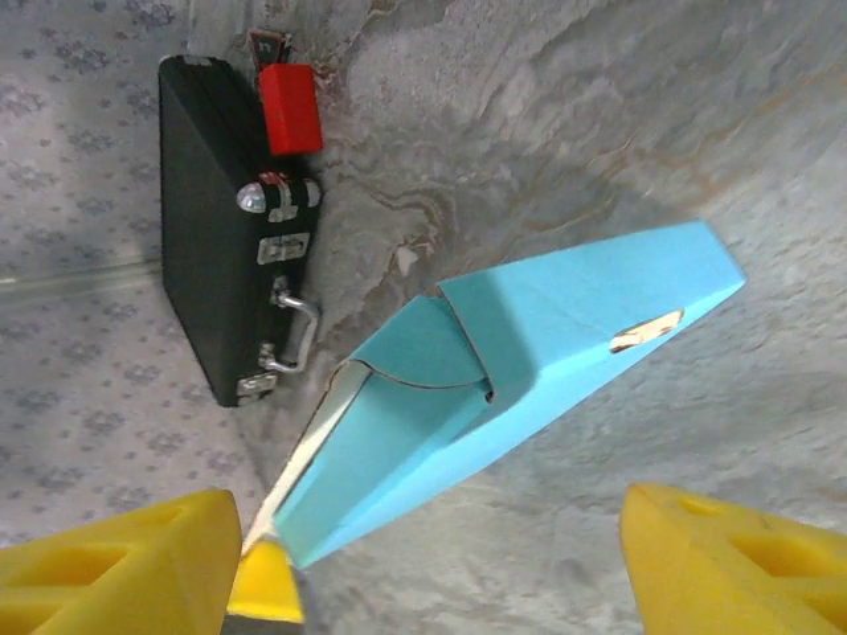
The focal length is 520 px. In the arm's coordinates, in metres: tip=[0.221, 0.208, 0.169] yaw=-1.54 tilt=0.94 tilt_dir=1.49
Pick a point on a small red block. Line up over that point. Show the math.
Small red block: at (286, 85)
Where the gripper would land: (782, 323)
Error right in the image ≈ -0.321 m
Error up in the image ≈ 0.097 m
Image right, in the arm's axes = (cos(yaw), sin(yaw)) = (cos(-1.54), sin(-1.54)) = (0.031, -1.000)
Image up, in the arm's axes = (-sin(yaw), cos(yaw)) = (1.000, 0.031)
Move = error right × image right + error up × image up = -0.321 × (0.031, -1.000) + 0.097 × (1.000, 0.031) = (0.087, 0.324) m
Target = tip + move = (0.221, 0.208) + (0.087, 0.324) = (0.308, 0.532) m
Length of the move = √(0.087² + 0.324²) = 0.335 m
Lined up to begin with (within 0.02 m)? 0.335 ≥ 0.02, so no
